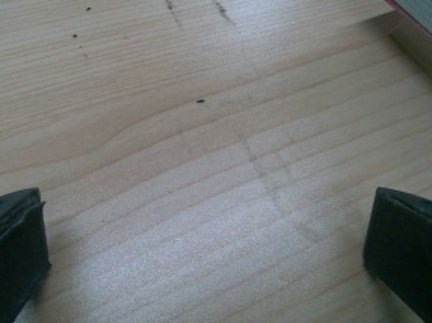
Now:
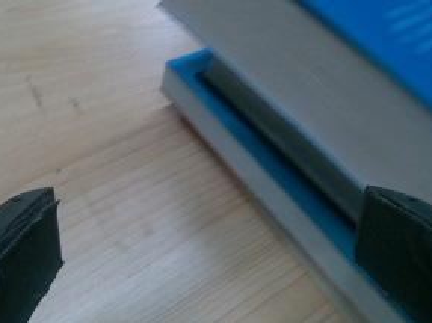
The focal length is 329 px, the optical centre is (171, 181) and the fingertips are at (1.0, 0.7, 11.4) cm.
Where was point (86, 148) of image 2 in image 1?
[243, 72]
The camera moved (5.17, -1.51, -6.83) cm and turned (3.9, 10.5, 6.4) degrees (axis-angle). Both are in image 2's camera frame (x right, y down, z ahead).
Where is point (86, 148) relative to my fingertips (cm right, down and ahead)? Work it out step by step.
In image 1: (243, 72)
Lens distortion: small
Without the rotation = (243, 72) rotated by (-3.9, -10.5, -6.4) degrees = (170, 94)
Disparity in x = 170 − 86 = 84 px
Pixels from centre = 170 − 171 = -1 px
Depth = (focal length × move right − pixels from centre × move ahead) ÷ disparity = (329 × 5.17 − (-1) × (-6.83)) ÷ 84 = (1700.93 − 6.83) ÷ 84 = 1694.1 ÷ 84 = 20.2 cm
Right of the camera = (x − centre x) × depth ÷ focal length = (86 − 171) × 20.2 ÷ 329 = -5.2 cm
Down from the camera = (y − centre y) × depth ÷ focal length = (148 − 181) × 20.2 ÷ 329 = -2.0 cm
Offset = (right, down, depth) − fingertips = (-5.2, -2.0, 20.2) − (1.0, 0.7, 11.4) = (-6.2, -2.7, 8.8) cm
If I closed now, would that point be between the fingertips? no
